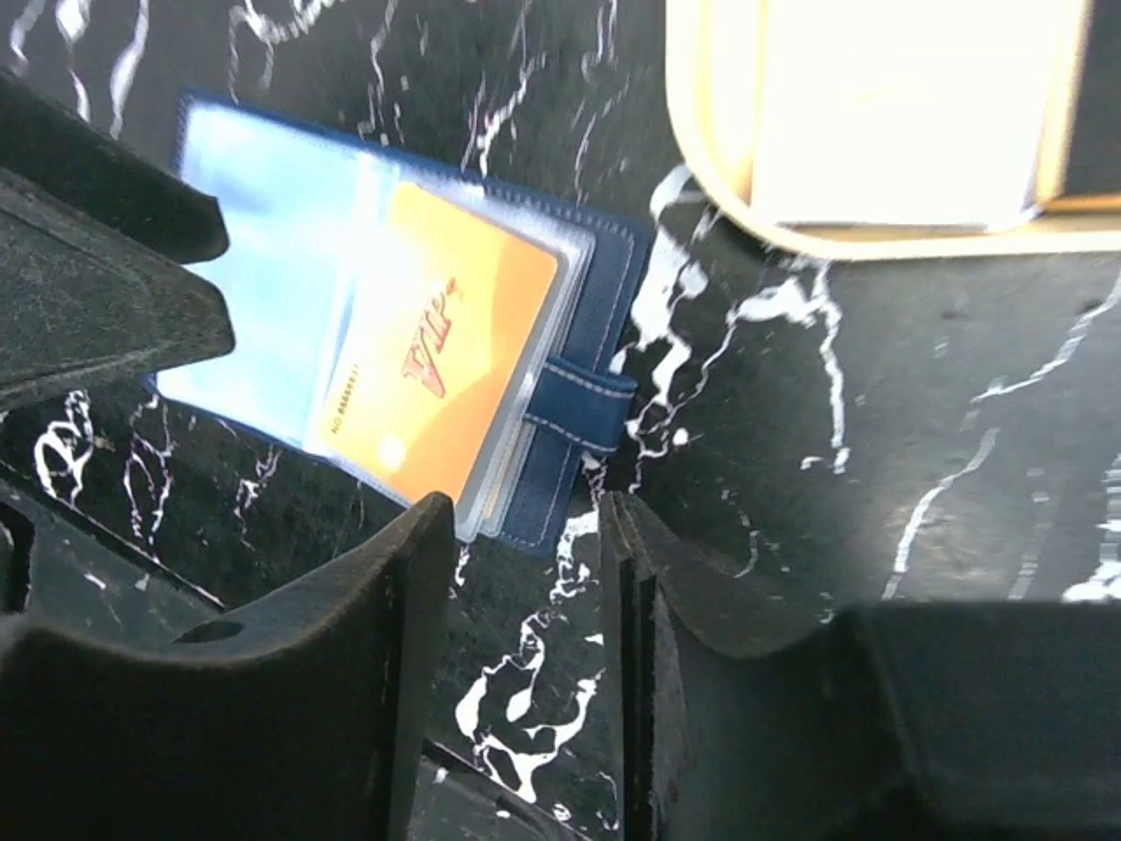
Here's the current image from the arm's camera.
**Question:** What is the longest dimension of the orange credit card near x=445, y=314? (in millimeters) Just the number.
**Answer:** 84

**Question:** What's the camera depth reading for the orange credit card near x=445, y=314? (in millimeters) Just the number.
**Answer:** 193

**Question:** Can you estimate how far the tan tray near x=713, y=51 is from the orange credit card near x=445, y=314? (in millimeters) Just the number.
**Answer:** 94

